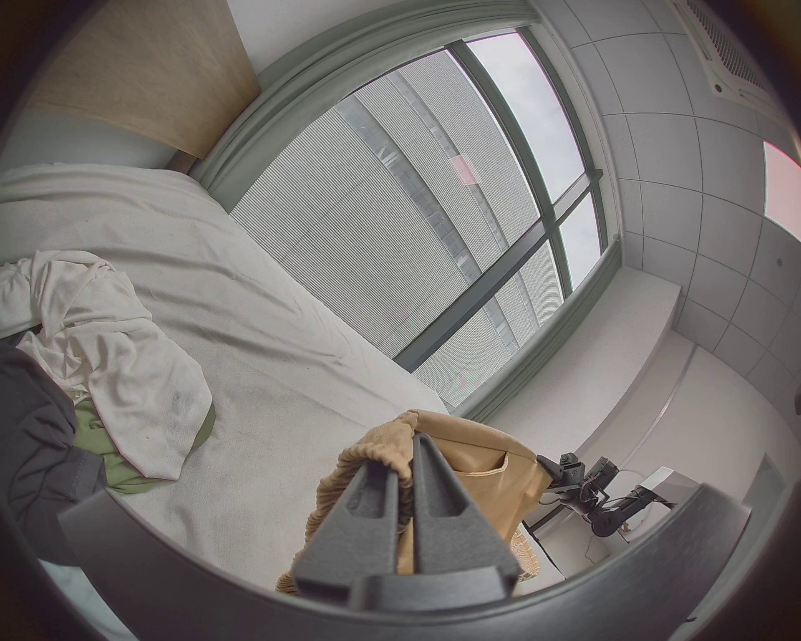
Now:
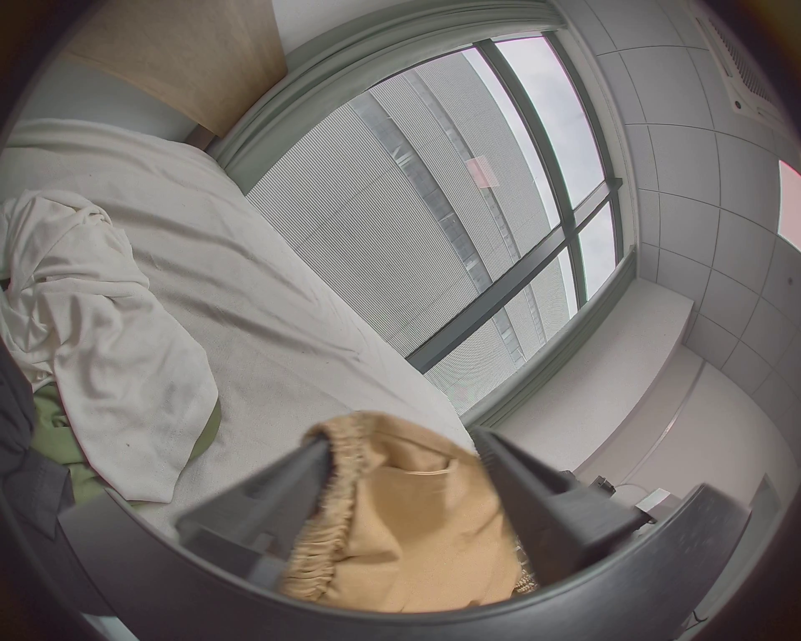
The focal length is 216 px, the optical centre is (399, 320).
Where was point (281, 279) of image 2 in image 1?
[267, 292]
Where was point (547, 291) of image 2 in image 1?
[537, 282]
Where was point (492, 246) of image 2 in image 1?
[482, 241]
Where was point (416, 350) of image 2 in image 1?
[408, 346]
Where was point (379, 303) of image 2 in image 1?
[368, 303]
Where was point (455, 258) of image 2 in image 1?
[445, 254]
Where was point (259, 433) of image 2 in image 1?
[245, 429]
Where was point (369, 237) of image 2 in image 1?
[353, 241]
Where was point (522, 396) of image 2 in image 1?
[517, 387]
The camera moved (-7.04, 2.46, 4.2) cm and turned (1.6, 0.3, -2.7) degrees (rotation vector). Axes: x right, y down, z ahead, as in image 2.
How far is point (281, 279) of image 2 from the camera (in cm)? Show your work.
Match in image 1: (267, 292)
Lens distortion: too large to triangulate
Depth: about 52.3 cm
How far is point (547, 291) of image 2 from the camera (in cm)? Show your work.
Match in image 1: (537, 282)
Lens distortion: too large to triangulate
Depth: about 152.8 cm
